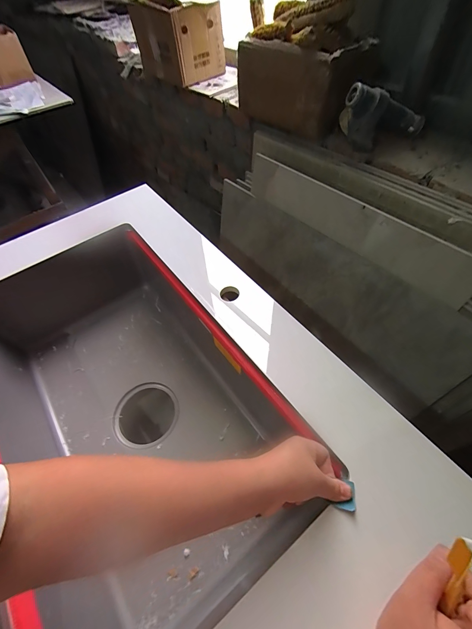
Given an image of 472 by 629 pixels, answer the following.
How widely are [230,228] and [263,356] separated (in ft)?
4.71

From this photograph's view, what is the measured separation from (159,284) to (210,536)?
60.1 cm

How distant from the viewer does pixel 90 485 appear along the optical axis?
0.765 ft

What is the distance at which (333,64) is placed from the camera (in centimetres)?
57.6

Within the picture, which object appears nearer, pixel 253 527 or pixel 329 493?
pixel 329 493

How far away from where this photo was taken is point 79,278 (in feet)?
2.25

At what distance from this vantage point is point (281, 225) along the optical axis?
78.4 centimetres

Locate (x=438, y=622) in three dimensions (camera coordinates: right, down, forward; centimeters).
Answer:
(16.5, 25.0, 23.0)

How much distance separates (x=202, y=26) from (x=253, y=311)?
160.7 cm

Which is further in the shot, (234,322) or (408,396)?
(234,322)

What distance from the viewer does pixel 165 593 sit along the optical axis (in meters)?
0.44

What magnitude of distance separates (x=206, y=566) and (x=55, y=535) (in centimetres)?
35.8

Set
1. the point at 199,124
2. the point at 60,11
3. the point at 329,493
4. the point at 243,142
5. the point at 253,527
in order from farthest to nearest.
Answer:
the point at 60,11 > the point at 199,124 > the point at 243,142 > the point at 253,527 > the point at 329,493

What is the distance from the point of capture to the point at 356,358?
0.79 metres

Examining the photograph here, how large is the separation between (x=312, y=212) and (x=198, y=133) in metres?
0.65

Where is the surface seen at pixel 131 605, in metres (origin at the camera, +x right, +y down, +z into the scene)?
(-0.160, 0.445, 0.433)

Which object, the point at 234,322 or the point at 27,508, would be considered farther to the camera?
the point at 234,322

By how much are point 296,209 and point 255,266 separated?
27.1 cm

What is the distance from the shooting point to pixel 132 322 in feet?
2.48

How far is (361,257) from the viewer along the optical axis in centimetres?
64.1

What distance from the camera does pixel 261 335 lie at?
2201 mm

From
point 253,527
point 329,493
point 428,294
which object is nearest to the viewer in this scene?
point 329,493

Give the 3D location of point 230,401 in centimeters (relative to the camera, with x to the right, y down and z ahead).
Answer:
(-1.3, 19.0, 61.7)
